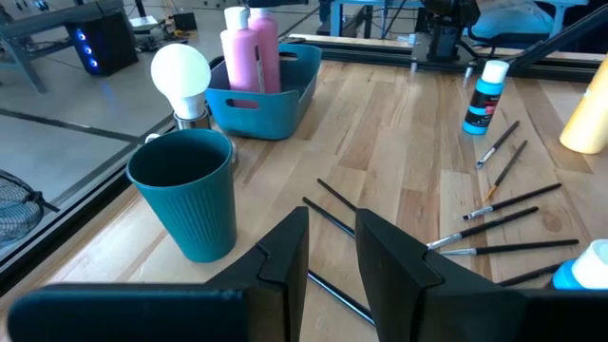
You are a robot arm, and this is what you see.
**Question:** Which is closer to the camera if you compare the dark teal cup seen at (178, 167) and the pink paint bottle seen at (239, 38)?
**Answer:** Looks like the dark teal cup.

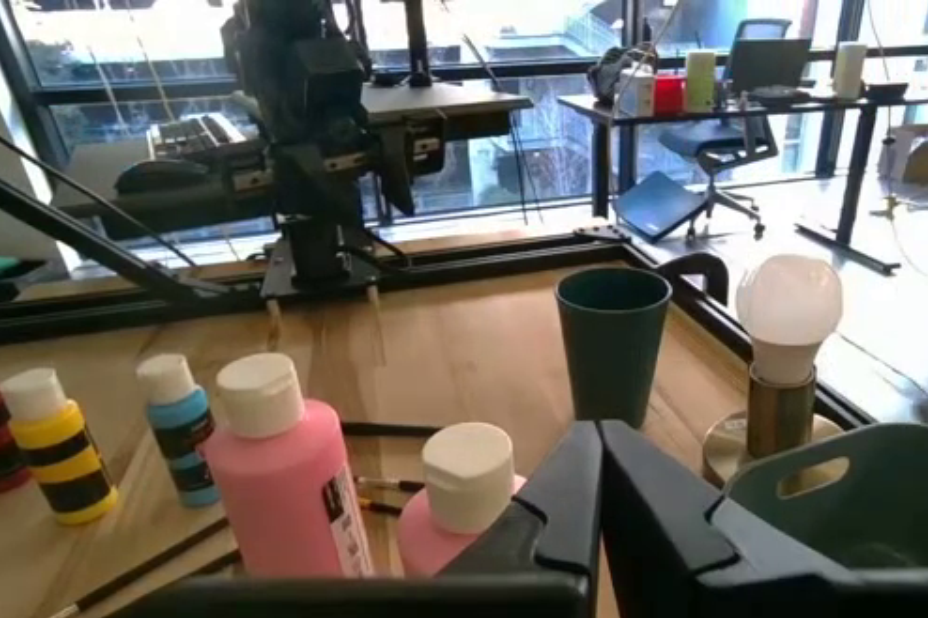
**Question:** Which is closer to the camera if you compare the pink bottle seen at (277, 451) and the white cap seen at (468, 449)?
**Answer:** Looks like the white cap.

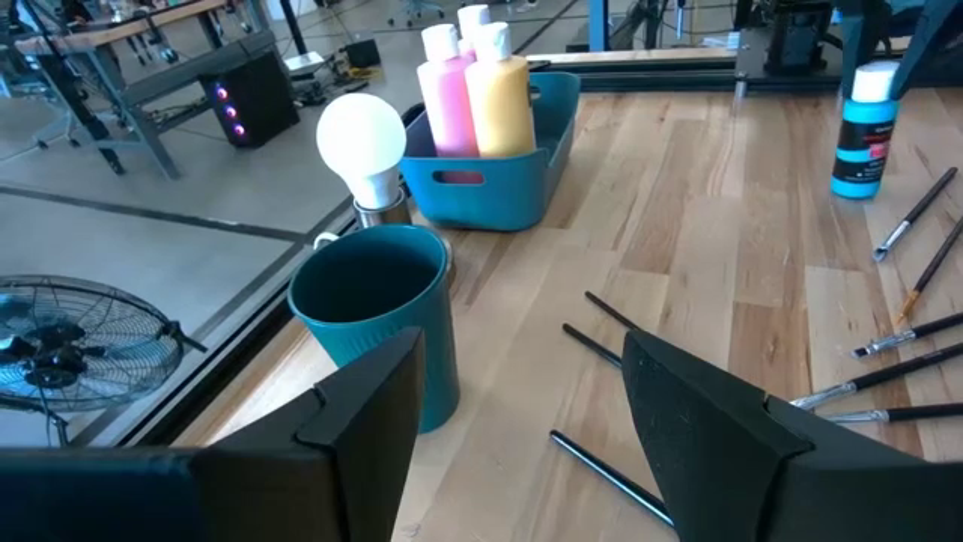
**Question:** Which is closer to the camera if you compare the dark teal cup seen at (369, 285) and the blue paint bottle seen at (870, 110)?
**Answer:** Looks like the dark teal cup.

